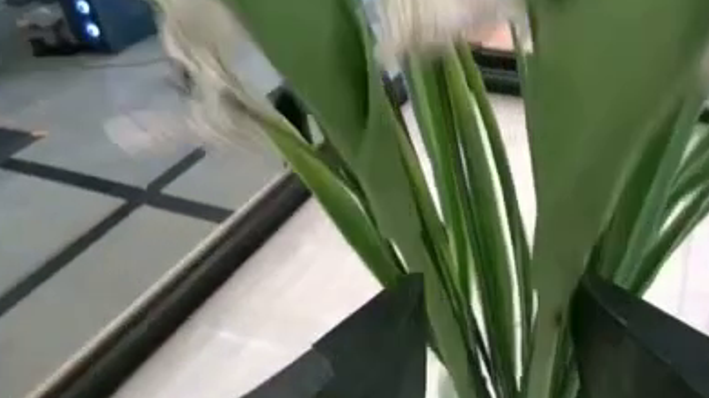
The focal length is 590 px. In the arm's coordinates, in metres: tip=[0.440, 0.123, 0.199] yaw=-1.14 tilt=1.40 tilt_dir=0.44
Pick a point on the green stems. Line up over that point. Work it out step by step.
Green stems: at (482, 231)
Spot straight below the gripper: (498, 302)
Offset right in the picture ~ -0.002 m
Offset up in the picture ~ 0.014 m
Picture right, in the arm's axes = (cos(yaw), sin(yaw)) = (cos(-1.14), sin(-1.14)) = (0.418, -0.909)
Picture up, in the arm's axes = (-sin(yaw), cos(yaw)) = (0.909, 0.418)
Move = offset right * picture right + offset up * picture up = -0.002 * (0.418, -0.909) + 0.014 * (0.909, 0.418) = (0.012, 0.008) m
New position = tip + move = (0.440, 0.123) + (0.012, 0.008) = (0.452, 0.131) m
Length of the move = sqrt(0.012**2 + 0.008**2) = 0.014 m
Lined up before the move (within 0.02 m)? 0.014 < 0.02, so yes
